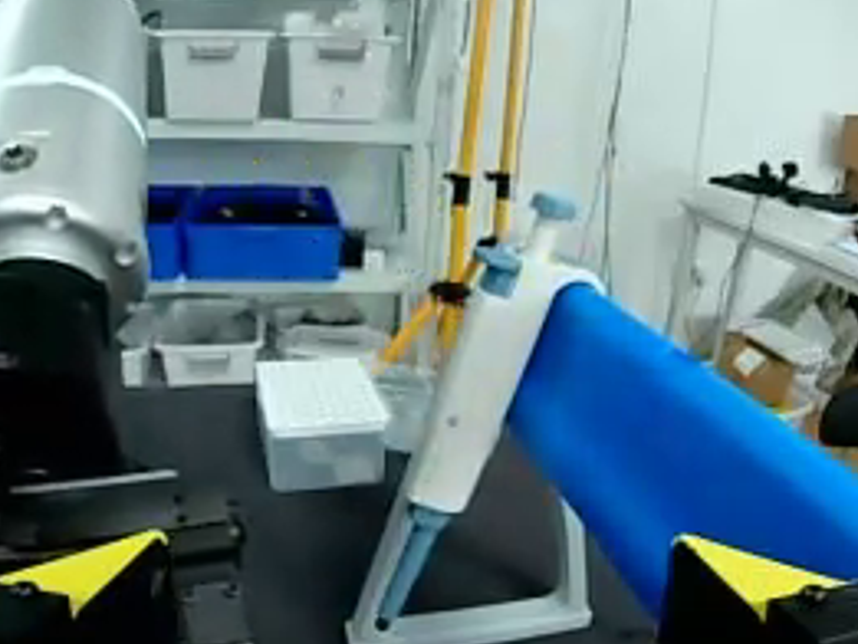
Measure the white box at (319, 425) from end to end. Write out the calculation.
Real size ≈ 10.8 cm
Edge pixels: (262, 428), (390, 422)
Size in pixels = √((390 - 262)² + (428 - 422)²) = 128 px
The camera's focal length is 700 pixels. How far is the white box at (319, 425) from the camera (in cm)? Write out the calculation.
Distance = focal length · real size / size in pixels = 700 · 10.8 / 128 = 59.1 cm
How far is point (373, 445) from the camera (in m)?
0.586
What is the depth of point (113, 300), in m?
0.253
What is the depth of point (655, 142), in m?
2.622
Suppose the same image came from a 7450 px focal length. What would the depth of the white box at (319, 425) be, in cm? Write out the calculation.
Distance = focal length · real size / size in pixels = 7450 · 10.8 / 128 = 628.6 cm
